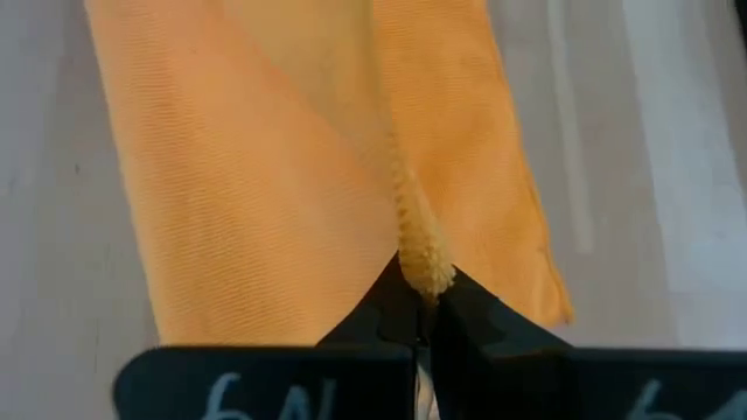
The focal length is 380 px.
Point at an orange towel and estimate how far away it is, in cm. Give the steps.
Location: (263, 89)
Edges: (124, 178), (519, 145)
Size in the image = sqrt((519 - 124)^2 + (178 - 145)^2) = 396 px
Physical size ≈ 19.8 cm
Distance = focal length * physical size / size in the image = 380 * 19.8 / 396 = 19.0 cm
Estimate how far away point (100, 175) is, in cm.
17.5
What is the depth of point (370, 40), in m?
0.208
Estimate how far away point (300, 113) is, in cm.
19.4
